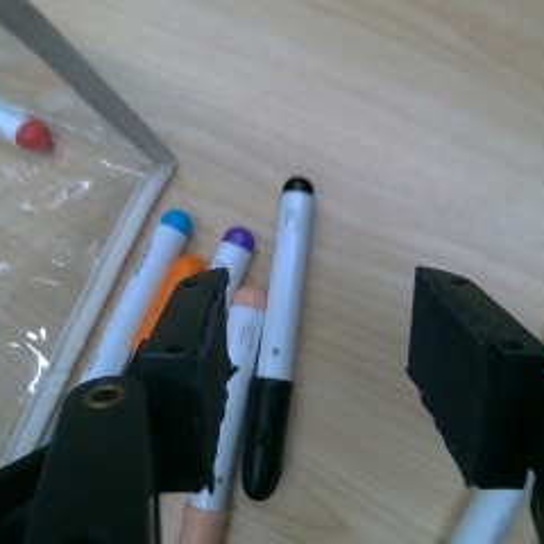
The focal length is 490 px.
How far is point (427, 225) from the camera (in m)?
0.223
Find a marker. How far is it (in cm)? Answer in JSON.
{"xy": [270, 395], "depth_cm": 19.6}
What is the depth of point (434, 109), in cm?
23.6
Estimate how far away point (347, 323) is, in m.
0.216
